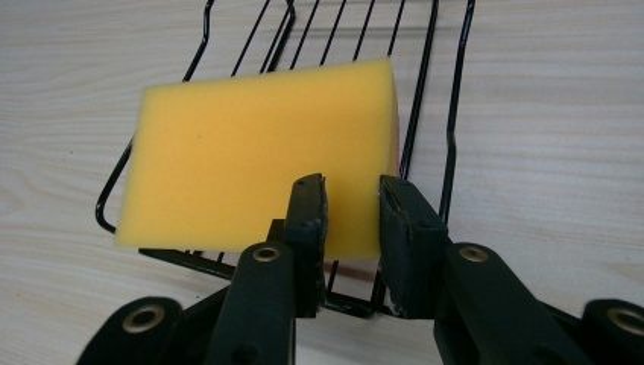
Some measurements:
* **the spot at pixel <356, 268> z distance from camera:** 165 mm
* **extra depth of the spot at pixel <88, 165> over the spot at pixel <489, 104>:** 60 mm
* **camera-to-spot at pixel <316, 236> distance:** 74 mm
